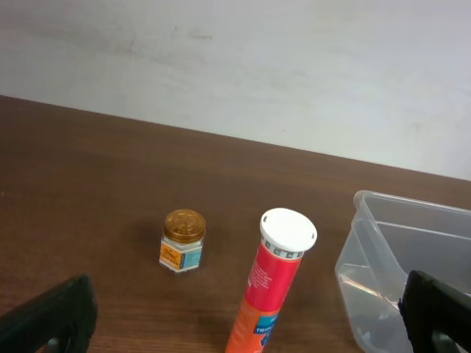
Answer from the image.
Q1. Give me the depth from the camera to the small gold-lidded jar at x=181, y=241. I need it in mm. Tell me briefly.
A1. 293 millimeters.

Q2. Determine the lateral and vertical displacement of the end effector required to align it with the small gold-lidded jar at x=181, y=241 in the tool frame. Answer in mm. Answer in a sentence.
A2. Go 65 millimeters to the left and 110 millimeters down.

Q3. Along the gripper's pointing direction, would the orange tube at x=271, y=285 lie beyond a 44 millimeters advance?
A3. yes

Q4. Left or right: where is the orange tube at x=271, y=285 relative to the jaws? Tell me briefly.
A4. right

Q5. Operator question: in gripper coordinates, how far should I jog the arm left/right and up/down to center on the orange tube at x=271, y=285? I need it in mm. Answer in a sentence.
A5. Aligning the claw with the orange tube at x=271, y=285 in the end effector's frame takes 12 millimeters to the right and 65 millimeters down.

